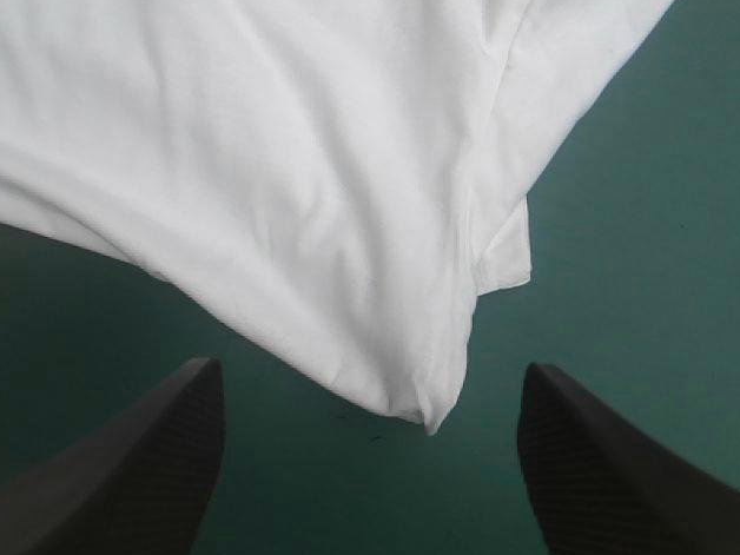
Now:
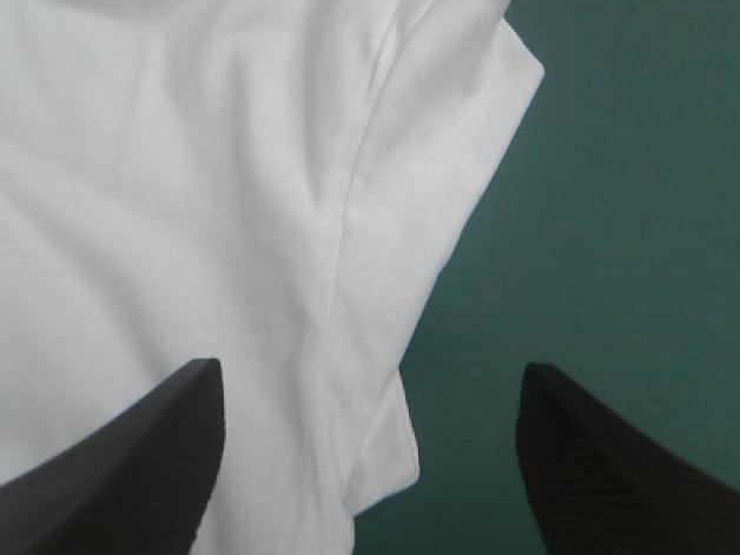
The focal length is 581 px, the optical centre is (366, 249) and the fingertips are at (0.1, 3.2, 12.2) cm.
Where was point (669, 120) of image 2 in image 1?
out of view
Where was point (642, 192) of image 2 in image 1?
out of view
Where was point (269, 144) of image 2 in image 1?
out of view
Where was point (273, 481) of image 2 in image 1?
[422, 247]
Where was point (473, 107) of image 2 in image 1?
out of view
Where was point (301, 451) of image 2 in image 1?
[447, 229]
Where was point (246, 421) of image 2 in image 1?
[406, 201]
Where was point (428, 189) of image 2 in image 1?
[583, 45]
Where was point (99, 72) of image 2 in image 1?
out of view
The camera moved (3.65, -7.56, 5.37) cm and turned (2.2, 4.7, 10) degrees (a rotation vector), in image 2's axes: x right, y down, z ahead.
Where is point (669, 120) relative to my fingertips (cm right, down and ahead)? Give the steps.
Match in image 1: out of view, so can't triangulate
Depth by eye ~ 24.4 cm
Right of the camera = (x - centre x) * depth / focal length = (669 - 366) * 24.4 / 581 = 12.7 cm
Down from the camera = (y - centre y) * depth / focal length = (120 - 249) * 24.4 / 581 = -5.4 cm
From the fingertips = (right, down, depth) - fingertips = (12.7, -5.4, 24.4) - (0.1, 3.2, 12.2) = (12.6, -8.6, 12.2) cm
If I closed now, would that point be between the fingertips? no
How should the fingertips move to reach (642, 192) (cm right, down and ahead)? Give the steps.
Match in image 1: out of view, so can't triangulate
Depth by eye ~ 24.2 cm
Right of the camera = (x - centre x) * depth / focal length = (642 - 366) * 24.2 / 581 = 11.5 cm
Down from the camera = (y - centre y) * depth / focal length = (192 - 249) * 24.2 / 581 = -2.4 cm
From the fingertips = (right, down, depth) - fingertips = (11.5, -2.4, 24.2) - (0.1, 3.2, 12.2) = (11.4, -5.6, 12.0) cm
If I closed now, would that point be between the fingertips? no
